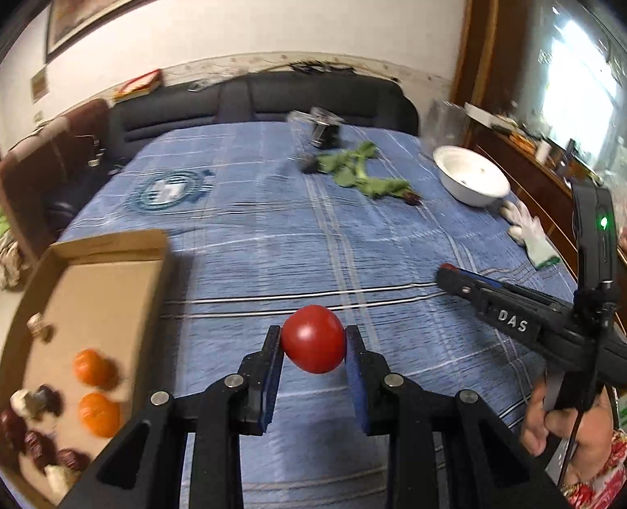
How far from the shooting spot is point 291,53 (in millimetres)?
1080

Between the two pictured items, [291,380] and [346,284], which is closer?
[291,380]

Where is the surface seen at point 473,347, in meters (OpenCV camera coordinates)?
(0.150, 0.085, 0.187)

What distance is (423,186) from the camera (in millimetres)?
390

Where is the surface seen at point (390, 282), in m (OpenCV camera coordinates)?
(0.076, 0.027, 0.238)

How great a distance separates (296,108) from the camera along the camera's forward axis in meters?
1.103

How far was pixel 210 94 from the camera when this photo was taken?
1018mm

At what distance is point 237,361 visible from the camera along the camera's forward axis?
0.171 metres

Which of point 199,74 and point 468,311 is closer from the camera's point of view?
point 468,311

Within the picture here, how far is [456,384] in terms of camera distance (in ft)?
0.531

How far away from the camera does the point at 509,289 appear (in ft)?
0.556

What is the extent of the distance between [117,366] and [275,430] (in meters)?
0.141

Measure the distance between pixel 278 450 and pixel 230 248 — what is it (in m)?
0.196

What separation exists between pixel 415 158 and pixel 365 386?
511 mm

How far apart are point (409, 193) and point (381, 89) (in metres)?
1.098

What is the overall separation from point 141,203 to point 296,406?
0.352 metres

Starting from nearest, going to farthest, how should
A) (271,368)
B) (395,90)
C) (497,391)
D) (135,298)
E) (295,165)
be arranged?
(271,368) → (497,391) → (135,298) → (295,165) → (395,90)

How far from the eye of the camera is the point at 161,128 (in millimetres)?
1066

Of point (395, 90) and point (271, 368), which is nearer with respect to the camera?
point (271, 368)

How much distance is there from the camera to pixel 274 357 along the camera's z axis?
0.312 ft

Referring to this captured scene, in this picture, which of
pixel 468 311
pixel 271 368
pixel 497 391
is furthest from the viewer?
pixel 468 311

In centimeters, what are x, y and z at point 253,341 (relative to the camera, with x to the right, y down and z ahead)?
(-4.8, 6.8, 18.5)

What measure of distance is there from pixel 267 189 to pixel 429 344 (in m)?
0.280
